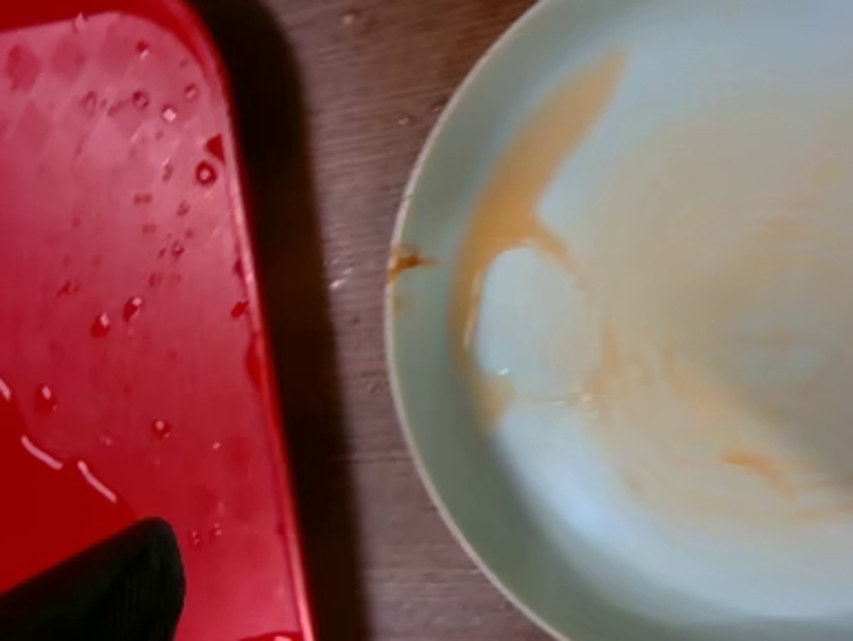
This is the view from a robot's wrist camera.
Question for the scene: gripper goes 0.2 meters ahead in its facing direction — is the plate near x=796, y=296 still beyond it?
No.
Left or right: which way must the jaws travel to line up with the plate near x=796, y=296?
right
